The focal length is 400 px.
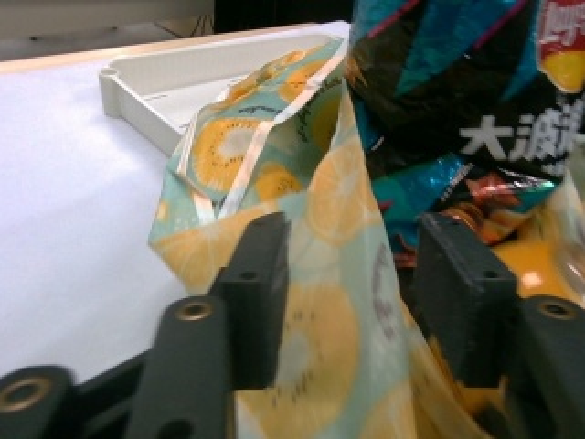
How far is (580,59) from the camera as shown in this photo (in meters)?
0.15

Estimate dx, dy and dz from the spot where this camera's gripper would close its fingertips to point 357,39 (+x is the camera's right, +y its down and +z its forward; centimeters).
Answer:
(1.1, -8.2, 4.9)

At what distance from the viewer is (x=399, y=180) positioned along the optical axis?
0.616ft

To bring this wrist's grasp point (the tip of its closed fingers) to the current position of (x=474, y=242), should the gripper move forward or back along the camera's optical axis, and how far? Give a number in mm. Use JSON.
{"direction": "back", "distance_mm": 29}

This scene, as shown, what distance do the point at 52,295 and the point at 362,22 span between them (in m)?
0.20

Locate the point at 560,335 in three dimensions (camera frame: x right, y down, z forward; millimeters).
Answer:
(41, 18, 58)

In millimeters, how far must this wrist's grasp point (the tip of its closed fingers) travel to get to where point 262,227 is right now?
30

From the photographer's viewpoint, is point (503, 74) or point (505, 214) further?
point (505, 214)

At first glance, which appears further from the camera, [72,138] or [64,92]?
[64,92]

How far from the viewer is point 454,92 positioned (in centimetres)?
15.5

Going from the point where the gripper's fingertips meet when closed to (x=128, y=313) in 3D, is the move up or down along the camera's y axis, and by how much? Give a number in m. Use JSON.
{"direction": "down", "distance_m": 0.043}

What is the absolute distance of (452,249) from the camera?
0.08 meters

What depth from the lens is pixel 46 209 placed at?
10.14 inches

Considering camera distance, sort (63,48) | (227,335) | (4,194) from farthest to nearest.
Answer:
(63,48)
(4,194)
(227,335)

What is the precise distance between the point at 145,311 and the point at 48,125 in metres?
0.20

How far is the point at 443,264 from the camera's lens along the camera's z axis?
0.270 feet

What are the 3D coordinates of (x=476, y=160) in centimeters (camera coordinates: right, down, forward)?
(8.1, -2.6, 17.1)

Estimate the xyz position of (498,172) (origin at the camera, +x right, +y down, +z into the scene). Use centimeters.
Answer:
(9.2, -2.1, 17.2)

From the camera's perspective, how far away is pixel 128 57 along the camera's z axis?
1.159ft

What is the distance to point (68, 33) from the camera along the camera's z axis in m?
1.49

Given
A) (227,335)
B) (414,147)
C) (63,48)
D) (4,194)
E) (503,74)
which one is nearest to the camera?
(227,335)

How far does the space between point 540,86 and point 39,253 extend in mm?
264

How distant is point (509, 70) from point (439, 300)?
108 mm

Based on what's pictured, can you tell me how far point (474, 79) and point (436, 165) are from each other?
0.135 feet

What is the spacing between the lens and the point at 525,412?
0.07 meters

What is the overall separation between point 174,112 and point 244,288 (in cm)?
33.5

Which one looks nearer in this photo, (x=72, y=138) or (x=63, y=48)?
(x=72, y=138)
